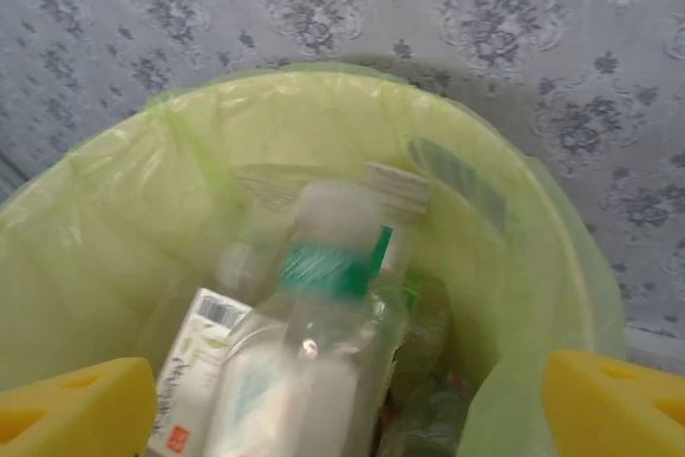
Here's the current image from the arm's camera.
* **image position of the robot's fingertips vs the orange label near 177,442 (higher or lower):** higher
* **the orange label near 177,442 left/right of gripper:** left
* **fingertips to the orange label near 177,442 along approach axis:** 8 centimetres
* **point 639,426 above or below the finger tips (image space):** below
